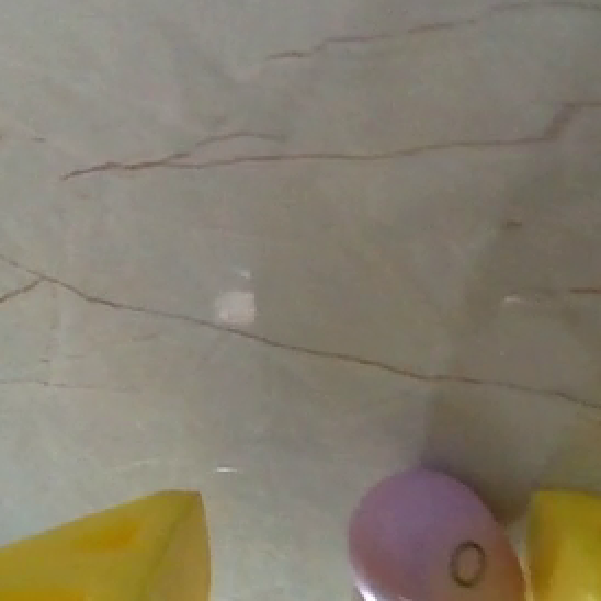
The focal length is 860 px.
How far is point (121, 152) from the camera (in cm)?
8.5
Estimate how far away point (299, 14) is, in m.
0.072
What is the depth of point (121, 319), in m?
0.096
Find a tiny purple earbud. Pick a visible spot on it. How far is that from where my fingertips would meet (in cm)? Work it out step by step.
Where the fingertips would meet: pixel (363, 534), depth ≈ 9.3 cm
Tiny purple earbud: pixel (439, 584), depth ≈ 8.9 cm
Forward = object depth − fingertip depth = 8.9 − 9.3 = -0.4 cm
Right of the fingertips ≈ 0.8 cm
Down from the fingertips ≈ 0.4 cm
Straight-line distance = √(forward² + right² + down²) = √((-0.4)² + 0.8² + 0.4²) = 1.0 cm
